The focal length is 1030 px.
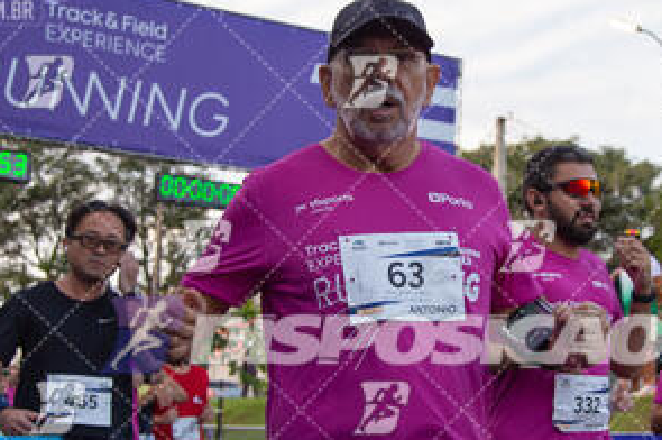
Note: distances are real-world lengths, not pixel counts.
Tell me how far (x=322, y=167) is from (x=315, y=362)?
494 mm

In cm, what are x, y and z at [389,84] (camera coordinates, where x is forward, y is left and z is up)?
(249, -14, 32)

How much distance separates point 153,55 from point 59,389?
297 inches

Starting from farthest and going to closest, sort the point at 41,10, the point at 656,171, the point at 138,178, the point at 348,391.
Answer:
the point at 656,171
the point at 138,178
the point at 41,10
the point at 348,391

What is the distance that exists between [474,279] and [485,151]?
53.5 meters

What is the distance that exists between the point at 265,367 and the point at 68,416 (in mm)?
2401

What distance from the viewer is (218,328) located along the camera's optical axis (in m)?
2.87

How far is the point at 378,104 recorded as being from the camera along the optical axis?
8.16 ft

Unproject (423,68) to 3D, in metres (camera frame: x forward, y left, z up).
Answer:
(2.59, -0.23, 0.38)

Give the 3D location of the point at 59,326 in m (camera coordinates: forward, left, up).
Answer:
(4.72, 1.22, -0.48)

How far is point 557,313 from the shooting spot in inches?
120

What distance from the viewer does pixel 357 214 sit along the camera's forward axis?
8.09 ft

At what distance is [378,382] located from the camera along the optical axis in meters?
2.31

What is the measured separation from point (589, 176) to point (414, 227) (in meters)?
2.22

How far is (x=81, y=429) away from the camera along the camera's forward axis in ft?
15.2

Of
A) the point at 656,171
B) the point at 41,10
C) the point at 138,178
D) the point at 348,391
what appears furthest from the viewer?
the point at 656,171

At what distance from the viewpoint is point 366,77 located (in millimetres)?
2497

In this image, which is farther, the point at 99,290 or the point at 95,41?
the point at 95,41

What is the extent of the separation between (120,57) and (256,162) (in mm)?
1962

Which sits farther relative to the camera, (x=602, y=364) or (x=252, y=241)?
(x=602, y=364)

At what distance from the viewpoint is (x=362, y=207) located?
8.13 ft

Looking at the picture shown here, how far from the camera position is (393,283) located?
2.40 meters

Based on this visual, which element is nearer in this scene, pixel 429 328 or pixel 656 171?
pixel 429 328
